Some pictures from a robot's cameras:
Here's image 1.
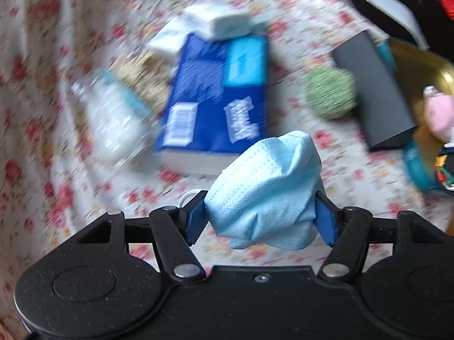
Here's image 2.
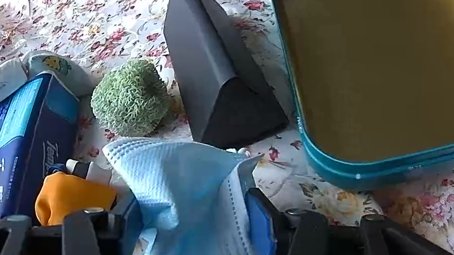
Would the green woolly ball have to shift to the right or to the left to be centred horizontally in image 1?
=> left
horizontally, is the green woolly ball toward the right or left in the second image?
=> left
